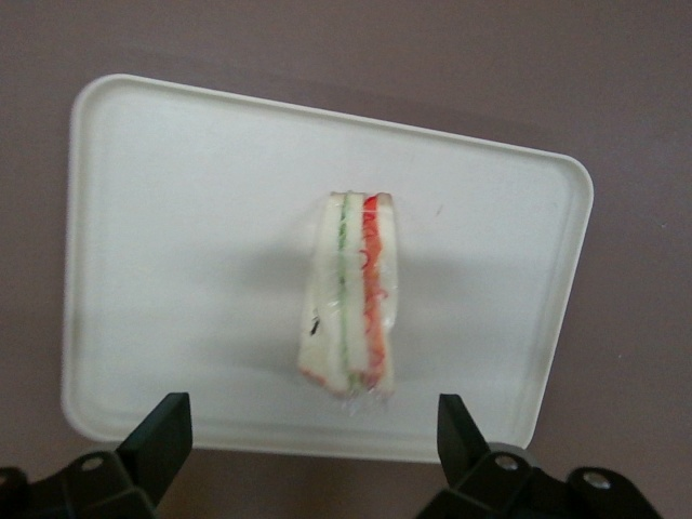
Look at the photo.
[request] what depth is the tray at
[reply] approx. 11.8 inches
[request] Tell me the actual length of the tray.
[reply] approx. 15.4 inches
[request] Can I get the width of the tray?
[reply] approx. 10.7 inches
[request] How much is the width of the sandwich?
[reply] approx. 2.6 inches
